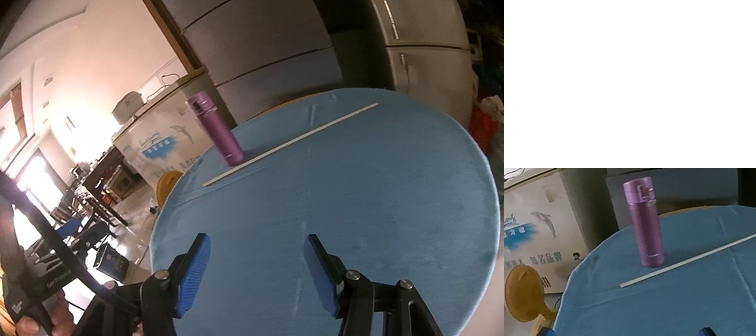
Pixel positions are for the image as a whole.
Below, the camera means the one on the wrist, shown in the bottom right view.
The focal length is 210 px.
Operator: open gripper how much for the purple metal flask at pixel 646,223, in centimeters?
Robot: Somewhere near 6.0 cm.
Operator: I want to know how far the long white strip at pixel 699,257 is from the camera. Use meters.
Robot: Maybe 0.503 m.
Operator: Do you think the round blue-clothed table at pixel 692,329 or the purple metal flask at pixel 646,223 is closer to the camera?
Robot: Going with the round blue-clothed table.
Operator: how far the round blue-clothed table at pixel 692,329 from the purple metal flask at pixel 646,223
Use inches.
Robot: Around 9.7 in, point to point.
